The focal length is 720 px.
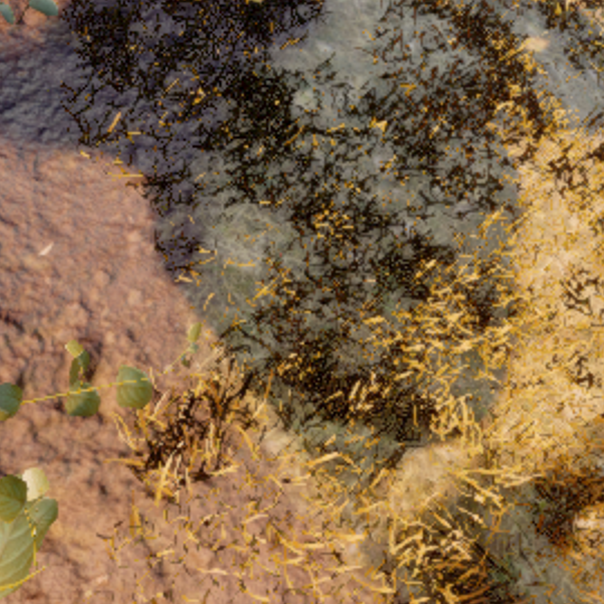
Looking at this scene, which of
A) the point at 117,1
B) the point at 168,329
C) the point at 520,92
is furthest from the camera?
the point at 520,92

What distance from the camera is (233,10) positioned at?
30.9 ft

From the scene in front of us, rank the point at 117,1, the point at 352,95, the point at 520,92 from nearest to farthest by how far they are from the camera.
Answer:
the point at 117,1
the point at 352,95
the point at 520,92

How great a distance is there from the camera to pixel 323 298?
27.2 feet

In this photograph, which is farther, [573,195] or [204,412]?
[573,195]

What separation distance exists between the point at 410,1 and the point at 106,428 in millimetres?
7819

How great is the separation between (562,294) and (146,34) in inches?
242

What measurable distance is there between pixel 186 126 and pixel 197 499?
436cm

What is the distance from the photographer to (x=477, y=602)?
23.4ft

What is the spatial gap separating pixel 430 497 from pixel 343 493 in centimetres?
77

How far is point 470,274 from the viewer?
9.10 metres

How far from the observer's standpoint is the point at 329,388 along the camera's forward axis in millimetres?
7447

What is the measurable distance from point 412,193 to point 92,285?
415 cm

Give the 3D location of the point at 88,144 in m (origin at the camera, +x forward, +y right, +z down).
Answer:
(8.01, -2.32, -1.78)

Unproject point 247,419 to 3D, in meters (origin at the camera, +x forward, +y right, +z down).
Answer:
(7.08, -0.46, 1.00)

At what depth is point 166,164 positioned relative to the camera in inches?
329

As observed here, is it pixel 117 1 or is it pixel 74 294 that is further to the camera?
pixel 117 1

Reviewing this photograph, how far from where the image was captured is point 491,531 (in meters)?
7.75

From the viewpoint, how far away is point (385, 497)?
6.60m

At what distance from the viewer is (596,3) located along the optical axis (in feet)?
41.5

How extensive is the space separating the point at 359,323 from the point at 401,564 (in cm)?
271

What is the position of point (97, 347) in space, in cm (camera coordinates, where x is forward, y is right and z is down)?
(732, -190, 35)

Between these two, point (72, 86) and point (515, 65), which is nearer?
point (72, 86)
